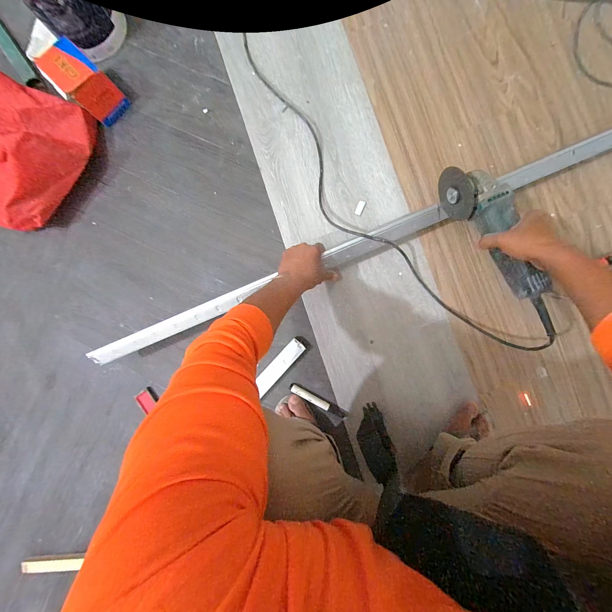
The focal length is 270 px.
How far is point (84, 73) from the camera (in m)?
0.60
